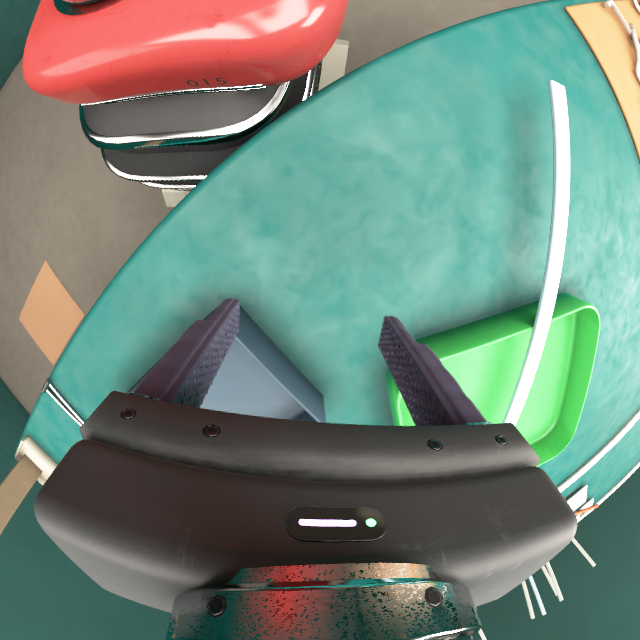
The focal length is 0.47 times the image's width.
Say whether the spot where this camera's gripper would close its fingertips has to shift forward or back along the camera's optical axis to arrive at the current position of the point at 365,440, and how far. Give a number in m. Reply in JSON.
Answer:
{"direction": "back", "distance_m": 0.136}

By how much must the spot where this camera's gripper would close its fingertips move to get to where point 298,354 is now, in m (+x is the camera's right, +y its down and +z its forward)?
(-0.017, 0.035, 0.114)

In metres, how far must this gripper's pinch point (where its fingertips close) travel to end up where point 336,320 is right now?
0.104

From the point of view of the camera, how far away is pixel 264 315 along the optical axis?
30.4cm

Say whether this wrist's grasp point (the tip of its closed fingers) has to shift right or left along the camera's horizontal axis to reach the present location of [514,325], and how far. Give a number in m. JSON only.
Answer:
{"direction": "right", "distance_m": 0.215}

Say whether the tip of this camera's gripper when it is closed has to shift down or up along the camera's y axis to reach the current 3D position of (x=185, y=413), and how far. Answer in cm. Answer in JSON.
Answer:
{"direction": "down", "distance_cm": 2.2}

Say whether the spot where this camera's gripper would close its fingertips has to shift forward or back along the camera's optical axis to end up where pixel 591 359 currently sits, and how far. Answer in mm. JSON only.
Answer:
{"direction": "forward", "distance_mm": 84}

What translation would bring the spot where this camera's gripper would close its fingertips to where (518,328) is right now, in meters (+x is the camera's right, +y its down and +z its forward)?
(0.215, 0.007, 0.060)

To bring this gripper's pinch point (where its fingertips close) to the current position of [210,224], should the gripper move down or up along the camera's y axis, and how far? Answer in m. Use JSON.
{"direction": "up", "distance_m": 0.095}

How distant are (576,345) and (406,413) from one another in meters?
0.278

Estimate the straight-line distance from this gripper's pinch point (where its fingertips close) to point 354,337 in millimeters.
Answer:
119

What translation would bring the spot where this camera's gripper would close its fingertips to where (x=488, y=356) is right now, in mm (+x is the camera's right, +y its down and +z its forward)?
(215, 43, 122)

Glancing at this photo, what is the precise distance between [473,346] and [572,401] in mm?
279

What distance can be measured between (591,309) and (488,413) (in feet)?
0.668

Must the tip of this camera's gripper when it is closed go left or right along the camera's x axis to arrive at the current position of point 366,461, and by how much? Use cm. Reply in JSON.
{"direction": "right", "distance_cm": 1.7}

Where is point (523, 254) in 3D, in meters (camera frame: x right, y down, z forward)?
(0.238, -0.077, 0.289)

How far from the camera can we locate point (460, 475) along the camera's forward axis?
0.063 metres

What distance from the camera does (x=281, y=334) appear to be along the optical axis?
313 millimetres

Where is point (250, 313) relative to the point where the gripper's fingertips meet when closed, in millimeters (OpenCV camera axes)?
(-65, -9, 95)

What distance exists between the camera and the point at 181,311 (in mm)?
298
